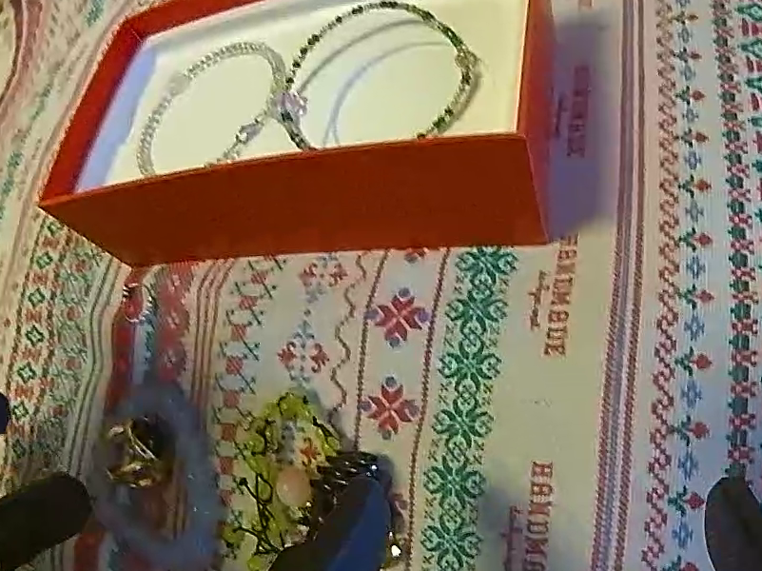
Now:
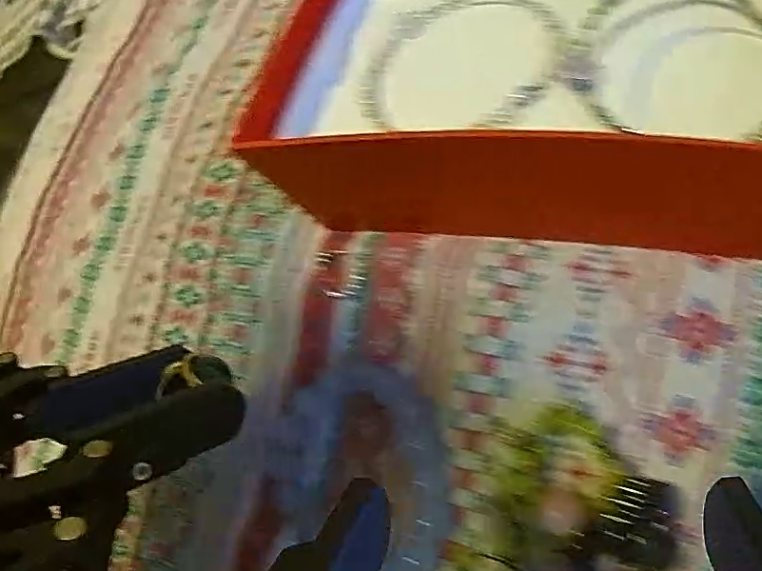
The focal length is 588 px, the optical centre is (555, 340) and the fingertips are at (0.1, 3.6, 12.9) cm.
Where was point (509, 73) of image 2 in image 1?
[243, 114]
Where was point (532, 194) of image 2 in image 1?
[258, 215]
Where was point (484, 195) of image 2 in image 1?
[226, 221]
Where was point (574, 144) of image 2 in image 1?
[272, 166]
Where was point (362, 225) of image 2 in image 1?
[156, 259]
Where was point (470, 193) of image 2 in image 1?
[216, 221]
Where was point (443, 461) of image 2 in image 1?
[210, 453]
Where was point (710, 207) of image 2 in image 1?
[388, 204]
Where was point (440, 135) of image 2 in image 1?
[178, 175]
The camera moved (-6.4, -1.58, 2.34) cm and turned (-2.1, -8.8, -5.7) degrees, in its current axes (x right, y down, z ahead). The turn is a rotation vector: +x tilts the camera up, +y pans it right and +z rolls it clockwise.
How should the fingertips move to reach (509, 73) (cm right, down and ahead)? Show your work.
Match in image 1: (243, 114)
Lens distortion: too large to triangulate
Depth by eye ≈ 16.9 cm
Right of the camera ≈ -1.4 cm
Down from the camera ≈ -8.3 cm
From the fingertips = (right, down, depth) − fingertips = (-1.4, -8.3, 16.9) − (0.1, 3.6, 12.9) = (-1.5, -11.9, 4.0) cm
Is that point where the fingertips would close? no
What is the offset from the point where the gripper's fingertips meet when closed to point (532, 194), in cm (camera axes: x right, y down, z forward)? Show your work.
Match in image 1: (258, 215)
Lens distortion: too large to triangulate
Depth by eye ≈ 16.3 cm
Right of the camera = (x − centre x) × depth ÷ focal length = (532 − 555) × 16.3 ÷ 588 = -0.6 cm
Down from the camera = (y − centre y) × depth ÷ focal length = (194 − 340) × 16.3 ÷ 588 = -4.0 cm
From the fingertips = (right, down, depth) − fingertips = (-0.6, -4.0, 16.3) − (0.1, 3.6, 12.9) = (-0.7, -7.6, 3.4) cm
Is that point where the fingertips would close? no
